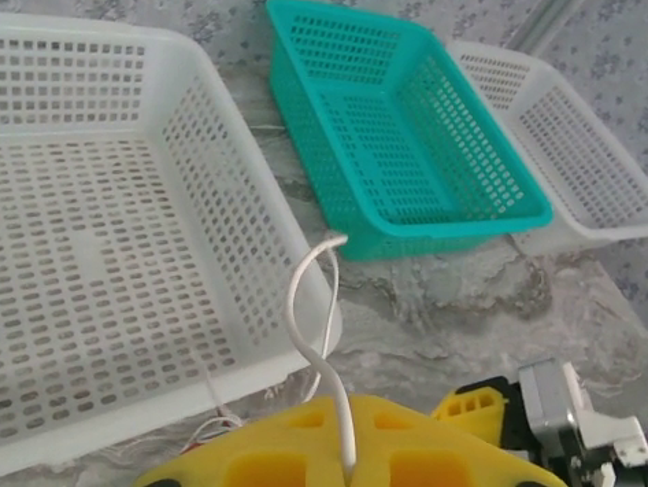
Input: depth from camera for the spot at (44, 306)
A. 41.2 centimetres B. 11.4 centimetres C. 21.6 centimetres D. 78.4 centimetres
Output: A
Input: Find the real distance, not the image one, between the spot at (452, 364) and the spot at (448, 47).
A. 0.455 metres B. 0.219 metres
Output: A
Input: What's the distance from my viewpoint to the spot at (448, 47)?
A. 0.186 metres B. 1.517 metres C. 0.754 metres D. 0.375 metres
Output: C
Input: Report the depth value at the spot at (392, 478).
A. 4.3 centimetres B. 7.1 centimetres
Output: B
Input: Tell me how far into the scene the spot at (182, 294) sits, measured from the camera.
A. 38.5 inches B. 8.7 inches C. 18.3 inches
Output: C
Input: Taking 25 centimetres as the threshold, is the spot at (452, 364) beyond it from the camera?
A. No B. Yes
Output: B
